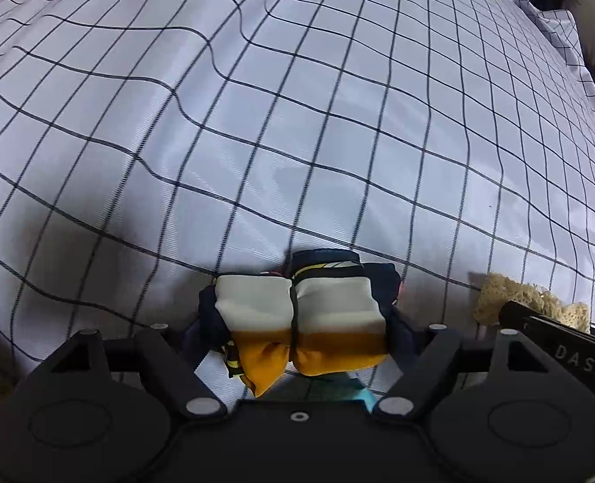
Operator: Of pixel (183, 87) and pixel (492, 89), which has the smaller depth?
Robot: pixel (183, 87)
Operator: If you measured from the camera, would pixel (46, 275) or pixel (241, 62) be closer?
Robot: pixel (46, 275)
Operator: How do pixel (276, 139) and pixel (61, 271) compare, which is closer to the camera?
Robot: pixel (61, 271)
Operator: Tell me how far into the scene pixel (465, 172) sits, measured from the camera. (Unit: cm) Number only.
Robot: 20.2
